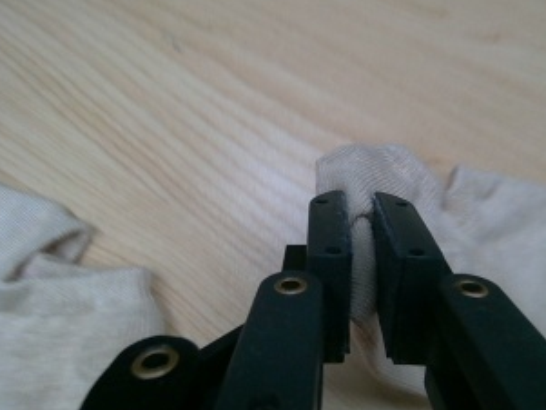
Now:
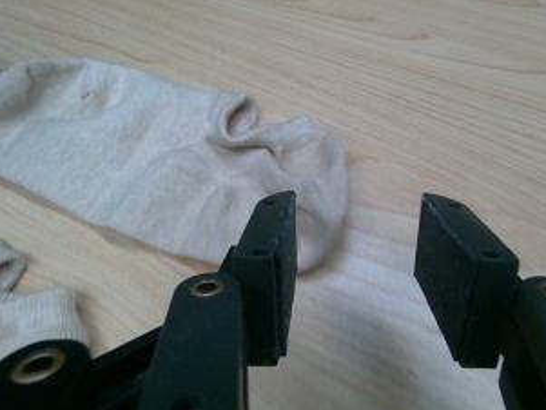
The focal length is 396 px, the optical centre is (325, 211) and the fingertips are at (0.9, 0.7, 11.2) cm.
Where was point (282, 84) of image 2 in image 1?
[353, 73]
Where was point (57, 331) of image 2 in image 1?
[135, 313]
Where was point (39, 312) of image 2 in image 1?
[116, 292]
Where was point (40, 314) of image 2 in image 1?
[118, 294]
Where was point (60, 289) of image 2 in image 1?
[136, 269]
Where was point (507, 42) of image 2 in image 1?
out of view
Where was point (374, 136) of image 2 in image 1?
[450, 139]
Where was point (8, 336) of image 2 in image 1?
[85, 313]
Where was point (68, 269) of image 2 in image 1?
[135, 245]
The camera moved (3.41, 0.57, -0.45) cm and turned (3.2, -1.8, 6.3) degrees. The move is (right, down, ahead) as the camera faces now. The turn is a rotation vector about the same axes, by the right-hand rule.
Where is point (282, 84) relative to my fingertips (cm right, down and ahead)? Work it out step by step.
Same point in image 1: (353, 73)
Lens distortion: small
Corrected for the turn = (353, 73) rotated by (-3.2, 1.8, -6.3) degrees = (351, 94)
Shift in x = 351 - 282 = 69 px
Pixels from centre = 351 - 325 = 26 px
Depth = (focal length · move right - pixels from centre · move ahead) / shift = (396 · 3.41 - 26 · (-0.45)) / 69 = (1350.36 - (-11.7)) / 69 = 1362.06 / 69 = 19.7 cm
Right of the camera = (x - centre x) · depth / focal length = (282 - 325) · 19.7 / 396 = -2.1 cm
Down from the camera = (y - centre y) · depth / focal length = (84 - 211) · 19.7 / 396 = -6.3 cm
Offset = (right, down, depth) - fingertips = (-2.1, -6.3, 19.7) - (0.9, 0.7, 11.2) = (-3.0, -7.0, 8.5) cm
Is that point where the fingertips would close? no
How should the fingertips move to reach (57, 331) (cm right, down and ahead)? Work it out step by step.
Same point in image 1: (135, 313)
Lens distortion: small
Corrected for the turn = (135, 313) rotated by (-3.2, 1.8, -6.3) degrees = (160, 355)
Shift in x = 160 - 57 = 103 px
Pixels from centre = 160 - 325 = -165 px
Depth = (focal length · move right - pixels from centre · move ahead) / shift = (396 · 3.41 - (-165) · (-0.45)) / 103 = (1350.36 - 74.25) / 103 = 1276.11 / 103 = 12.4 cm
Right of the camera = (x - centre x) · depth / focal length = (57 - 325) · 12.4 / 396 = -8.4 cm
Down from the camera = (y - centre y) · depth / focal length = (331 - 211) · 12.4 / 396 = 3.8 cm
Offset = (right, down, depth) - fingertips = (-8.4, 3.8, 12.4) - (0.9, 0.7, 11.2) = (-9.3, 3.1, 1.2) cm
Is that point where the fingertips would close? no
